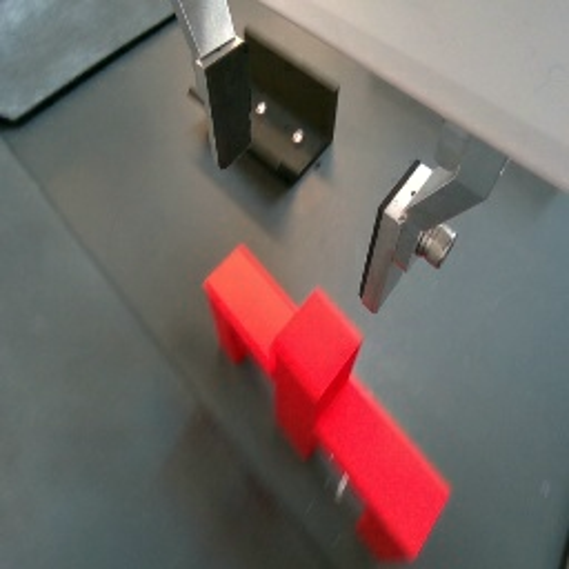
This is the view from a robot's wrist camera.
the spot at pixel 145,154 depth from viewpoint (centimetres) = 36.1
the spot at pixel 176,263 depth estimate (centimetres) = 30.6
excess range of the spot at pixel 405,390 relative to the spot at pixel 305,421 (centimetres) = 7.1
